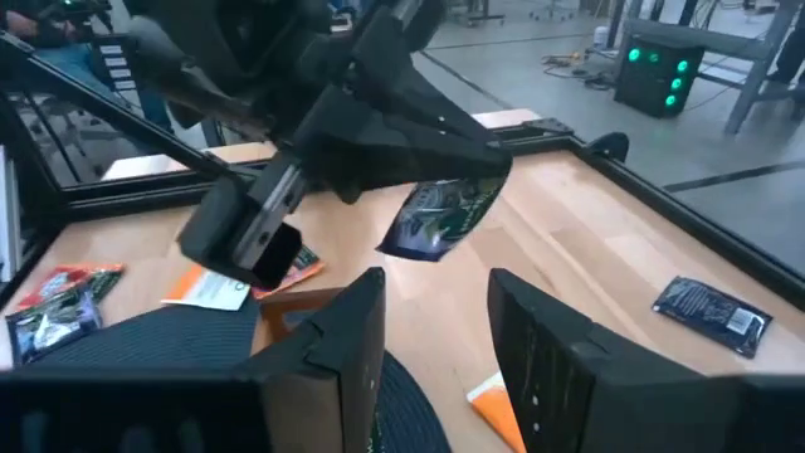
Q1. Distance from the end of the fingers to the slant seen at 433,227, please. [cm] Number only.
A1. 6.0

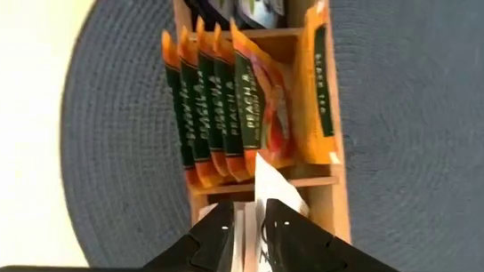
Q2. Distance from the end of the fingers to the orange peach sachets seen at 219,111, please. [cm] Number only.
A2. 4.3

